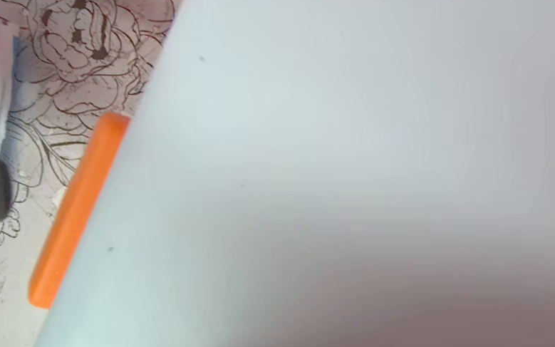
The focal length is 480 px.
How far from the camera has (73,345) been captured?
117 millimetres

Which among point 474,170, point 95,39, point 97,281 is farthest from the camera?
point 95,39

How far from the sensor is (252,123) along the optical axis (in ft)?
0.359

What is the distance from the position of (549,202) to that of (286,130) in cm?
5.7

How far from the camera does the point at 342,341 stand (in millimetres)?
102

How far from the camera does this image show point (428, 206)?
0.320 feet

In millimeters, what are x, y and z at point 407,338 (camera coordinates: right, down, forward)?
(28, 33, 99)

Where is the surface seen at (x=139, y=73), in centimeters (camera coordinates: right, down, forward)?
(-6.9, -5.0, 28.6)

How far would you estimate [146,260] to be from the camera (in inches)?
4.51

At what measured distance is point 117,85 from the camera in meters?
0.288

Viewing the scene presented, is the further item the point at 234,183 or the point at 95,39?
the point at 95,39

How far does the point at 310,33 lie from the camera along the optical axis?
0.102m

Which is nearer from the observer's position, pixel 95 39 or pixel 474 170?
pixel 474 170

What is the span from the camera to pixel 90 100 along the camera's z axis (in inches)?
11.47

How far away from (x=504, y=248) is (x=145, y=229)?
77mm

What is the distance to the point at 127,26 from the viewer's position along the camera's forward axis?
289mm

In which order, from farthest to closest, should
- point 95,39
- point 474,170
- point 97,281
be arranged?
point 95,39 > point 97,281 > point 474,170

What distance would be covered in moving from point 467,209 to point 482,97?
2.2 cm

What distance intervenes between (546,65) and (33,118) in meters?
0.277

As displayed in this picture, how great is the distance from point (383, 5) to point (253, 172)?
4.3 cm

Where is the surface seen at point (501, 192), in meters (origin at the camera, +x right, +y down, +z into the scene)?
(0.045, 0.003, 0.088)

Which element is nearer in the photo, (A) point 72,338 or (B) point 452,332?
(B) point 452,332

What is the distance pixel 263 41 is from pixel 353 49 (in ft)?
0.063
